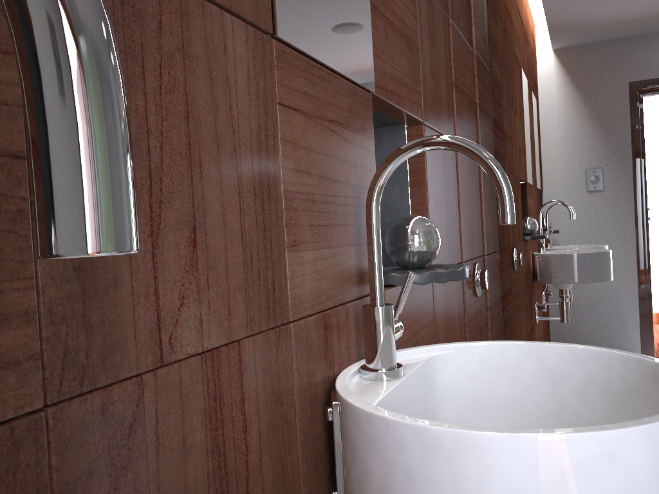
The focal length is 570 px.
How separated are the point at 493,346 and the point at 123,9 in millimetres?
696

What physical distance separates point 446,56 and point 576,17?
30.6 inches

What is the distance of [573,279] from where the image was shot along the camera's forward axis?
1956 millimetres

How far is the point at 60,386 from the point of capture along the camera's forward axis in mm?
361

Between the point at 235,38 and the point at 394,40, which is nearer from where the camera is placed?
the point at 235,38

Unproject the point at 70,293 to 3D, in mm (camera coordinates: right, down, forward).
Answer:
(-169, 30, 371)

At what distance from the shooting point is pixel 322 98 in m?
0.74

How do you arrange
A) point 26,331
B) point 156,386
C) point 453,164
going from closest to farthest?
point 26,331, point 156,386, point 453,164

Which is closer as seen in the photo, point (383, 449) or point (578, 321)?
point (383, 449)

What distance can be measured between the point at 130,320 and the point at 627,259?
1.85 meters

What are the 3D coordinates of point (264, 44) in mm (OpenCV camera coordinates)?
(-70, -218, 614)

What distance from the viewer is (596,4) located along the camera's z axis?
1.89 m

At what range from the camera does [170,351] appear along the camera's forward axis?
46cm

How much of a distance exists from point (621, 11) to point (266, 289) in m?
1.82

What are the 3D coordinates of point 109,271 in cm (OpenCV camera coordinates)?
(-16, 2, 40)

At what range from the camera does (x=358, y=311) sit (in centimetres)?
82

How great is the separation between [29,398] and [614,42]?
80.3 inches

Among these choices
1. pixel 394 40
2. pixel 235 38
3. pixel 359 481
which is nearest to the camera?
pixel 235 38

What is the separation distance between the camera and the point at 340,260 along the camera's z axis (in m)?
0.77

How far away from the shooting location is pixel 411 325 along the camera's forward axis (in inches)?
41.7

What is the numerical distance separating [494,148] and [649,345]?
0.83 meters

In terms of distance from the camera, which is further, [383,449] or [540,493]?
[383,449]

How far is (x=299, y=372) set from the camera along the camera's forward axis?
0.65 m
